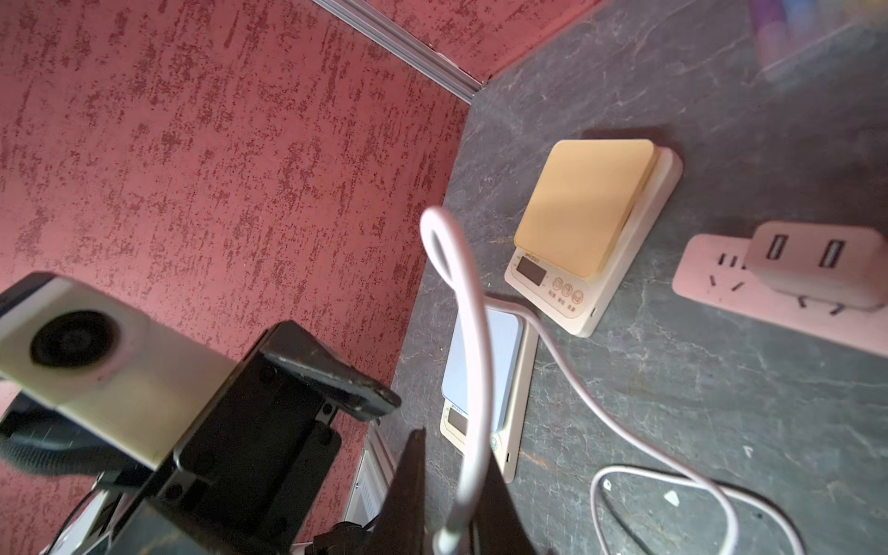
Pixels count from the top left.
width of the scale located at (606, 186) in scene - 132 mm
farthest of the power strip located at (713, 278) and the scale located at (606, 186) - The scale
